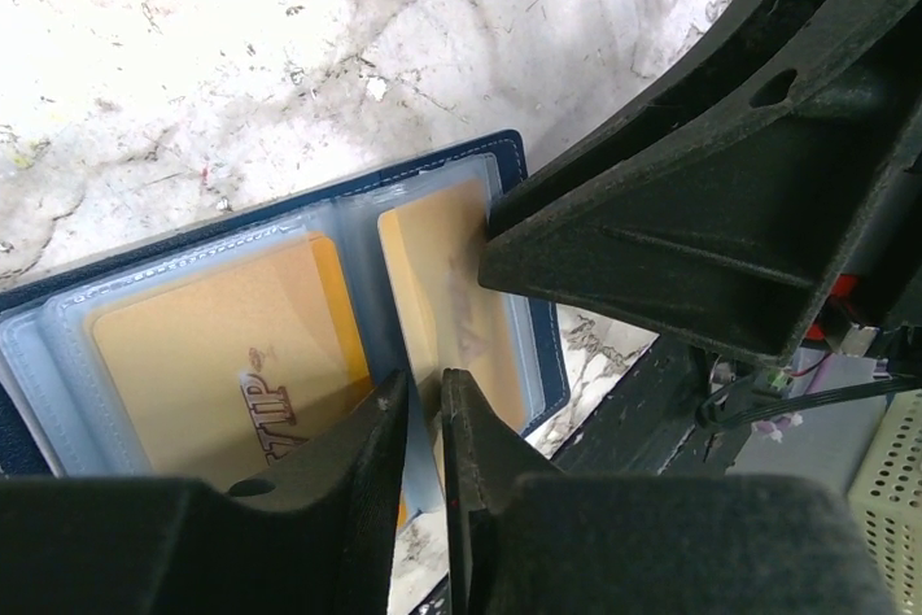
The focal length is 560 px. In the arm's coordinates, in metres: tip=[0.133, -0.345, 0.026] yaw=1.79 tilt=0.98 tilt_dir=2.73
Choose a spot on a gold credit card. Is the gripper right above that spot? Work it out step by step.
Gold credit card: pixel (453, 315)
Spot straight below the gripper: (414, 377)
Offset right in the picture ≈ 0.018 m
Offset up in the picture ≈ 0.015 m
Picture right, in the arm's axes = (cos(yaw), sin(yaw)) = (cos(1.79), sin(1.79)) = (-0.217, 0.976)
Picture up, in the arm's axes = (-sin(yaw), cos(yaw)) = (-0.976, -0.217)
Move = offset right · picture right + offset up · picture up = 0.018 · (-0.217, 0.976) + 0.015 · (-0.976, -0.217) = (-0.019, 0.014) m
Target = tip + move = (0.133, -0.345) + (-0.019, 0.014) = (0.114, -0.331) m
Distance to move = √((-0.019)² + 0.014²) = 0.024 m
Lined up (within 0.02 m)? 0.024 ≥ 0.02, so no
